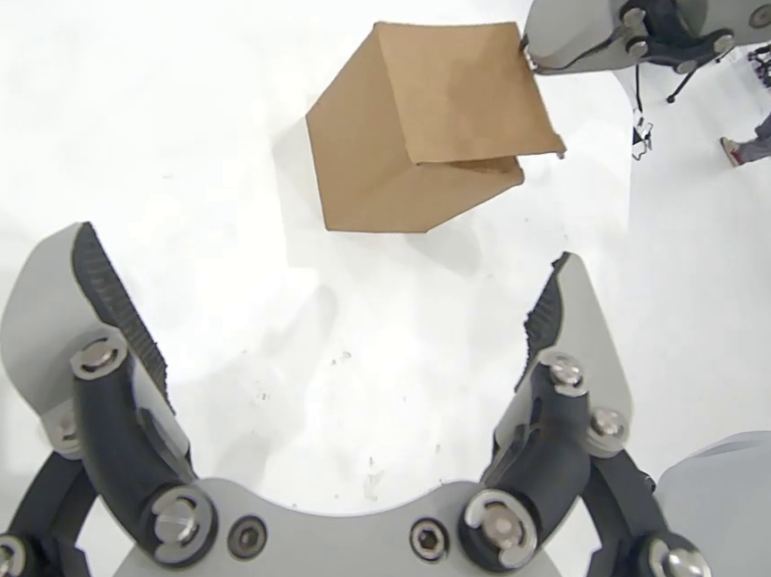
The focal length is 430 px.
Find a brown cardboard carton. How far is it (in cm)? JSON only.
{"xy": [421, 126], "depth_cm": 19.3}
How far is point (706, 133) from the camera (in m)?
3.180
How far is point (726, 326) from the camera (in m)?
2.266
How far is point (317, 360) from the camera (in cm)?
22.0
